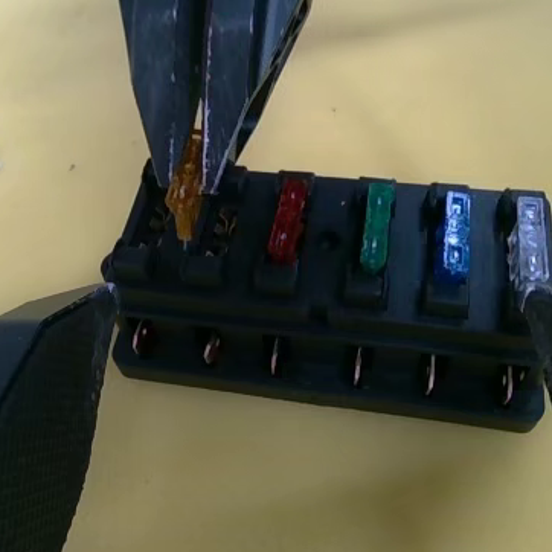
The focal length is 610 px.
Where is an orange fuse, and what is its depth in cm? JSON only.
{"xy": [183, 197], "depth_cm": 11.3}
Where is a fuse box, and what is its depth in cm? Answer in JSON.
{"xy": [330, 293], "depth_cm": 11.8}
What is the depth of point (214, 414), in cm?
13.7
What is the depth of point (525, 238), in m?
0.117
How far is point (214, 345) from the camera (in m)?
0.131
